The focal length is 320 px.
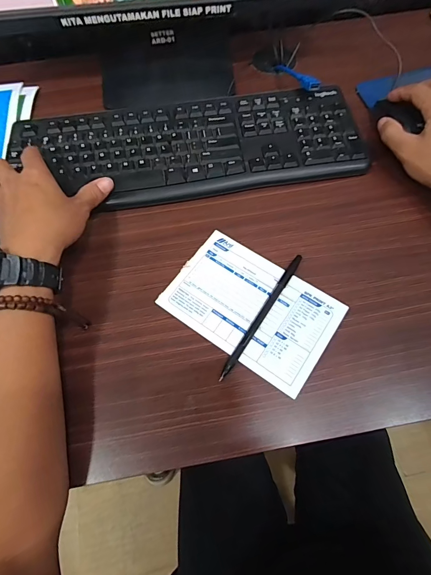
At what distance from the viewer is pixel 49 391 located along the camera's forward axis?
0.261m

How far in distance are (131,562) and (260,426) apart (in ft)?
2.855

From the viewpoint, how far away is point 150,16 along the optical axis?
0.409m

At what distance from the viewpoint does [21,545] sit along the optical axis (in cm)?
21.7

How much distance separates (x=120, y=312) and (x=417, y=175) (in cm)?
35.9

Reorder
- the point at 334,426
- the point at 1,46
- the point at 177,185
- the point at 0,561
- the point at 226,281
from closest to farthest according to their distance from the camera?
the point at 0,561
the point at 334,426
the point at 226,281
the point at 177,185
the point at 1,46

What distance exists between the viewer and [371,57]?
0.467m

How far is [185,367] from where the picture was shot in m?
0.305

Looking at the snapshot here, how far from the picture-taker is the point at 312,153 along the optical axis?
385mm

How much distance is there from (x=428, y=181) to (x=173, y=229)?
289mm

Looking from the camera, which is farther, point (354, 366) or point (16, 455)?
point (354, 366)

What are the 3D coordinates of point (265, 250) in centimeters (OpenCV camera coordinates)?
(5.4, -4.0, 34.9)

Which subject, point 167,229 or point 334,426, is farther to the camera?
point 167,229

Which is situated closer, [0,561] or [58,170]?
[0,561]

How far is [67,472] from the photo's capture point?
263 millimetres

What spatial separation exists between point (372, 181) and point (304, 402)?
0.886 feet

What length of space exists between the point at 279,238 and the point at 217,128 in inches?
6.63

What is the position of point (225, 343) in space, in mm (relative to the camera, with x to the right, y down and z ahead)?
(9, 54, 310)

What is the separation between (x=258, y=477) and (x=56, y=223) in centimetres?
47.6

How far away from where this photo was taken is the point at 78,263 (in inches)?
13.91

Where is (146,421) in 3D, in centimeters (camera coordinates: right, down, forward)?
(-6.1, 12.0, 28.6)

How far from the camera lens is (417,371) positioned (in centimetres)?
30.0

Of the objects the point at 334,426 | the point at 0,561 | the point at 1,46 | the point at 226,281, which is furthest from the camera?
the point at 1,46
